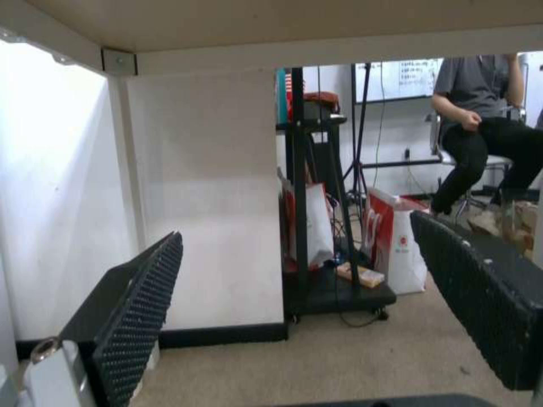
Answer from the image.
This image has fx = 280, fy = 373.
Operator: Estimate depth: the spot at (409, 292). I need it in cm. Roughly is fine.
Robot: It's about 116 cm away.
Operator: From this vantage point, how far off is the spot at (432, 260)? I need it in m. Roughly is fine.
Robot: The camera is 0.10 m from the spot at (432, 260).
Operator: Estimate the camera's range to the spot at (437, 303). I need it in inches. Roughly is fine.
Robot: Its depth is about 43 in.
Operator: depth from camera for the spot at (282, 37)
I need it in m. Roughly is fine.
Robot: Somewhere near 0.68 m.
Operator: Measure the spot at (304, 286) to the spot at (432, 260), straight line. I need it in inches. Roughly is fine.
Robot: Roughly 38 in in a straight line.
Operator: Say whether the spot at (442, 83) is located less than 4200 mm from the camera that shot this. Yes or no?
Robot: Yes
